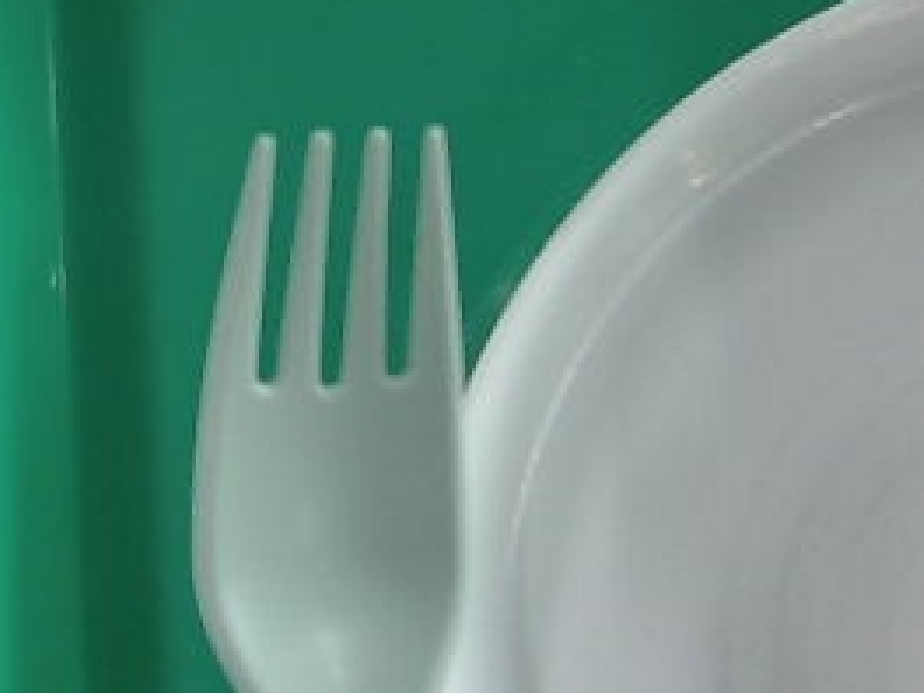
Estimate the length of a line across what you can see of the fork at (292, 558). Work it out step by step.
True size ~ 2.4 cm
Edges: (194, 558), (460, 558)
Size in pixels = 460 - 194 = 266 px
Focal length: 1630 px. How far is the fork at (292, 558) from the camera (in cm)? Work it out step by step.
Depth = focal length * true size / size in pixels = 1630 * 2.4 / 266 = 14.7 cm
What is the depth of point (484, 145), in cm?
22.4
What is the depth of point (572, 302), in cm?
21.5
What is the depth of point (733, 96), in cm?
21.1
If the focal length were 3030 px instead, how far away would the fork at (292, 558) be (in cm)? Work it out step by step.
Depth = focal length * true size / size in pixels = 3030 * 2.4 / 266 = 27.3 cm
